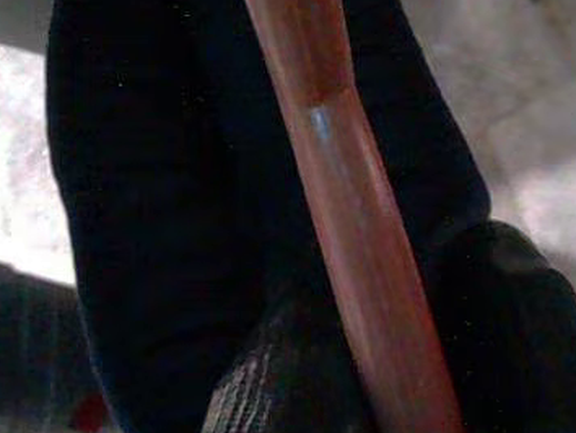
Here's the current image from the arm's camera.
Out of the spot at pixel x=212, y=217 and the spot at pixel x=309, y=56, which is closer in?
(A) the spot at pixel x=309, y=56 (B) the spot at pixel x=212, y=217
(A) the spot at pixel x=309, y=56
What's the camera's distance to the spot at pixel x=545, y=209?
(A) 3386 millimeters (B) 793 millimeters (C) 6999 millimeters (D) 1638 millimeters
(B) 793 millimeters
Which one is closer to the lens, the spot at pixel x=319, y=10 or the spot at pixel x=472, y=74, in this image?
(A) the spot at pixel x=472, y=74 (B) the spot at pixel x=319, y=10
(B) the spot at pixel x=319, y=10
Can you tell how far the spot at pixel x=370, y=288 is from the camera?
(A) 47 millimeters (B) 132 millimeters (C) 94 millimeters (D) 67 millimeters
(D) 67 millimeters
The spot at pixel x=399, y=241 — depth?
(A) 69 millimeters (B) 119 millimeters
(A) 69 millimeters
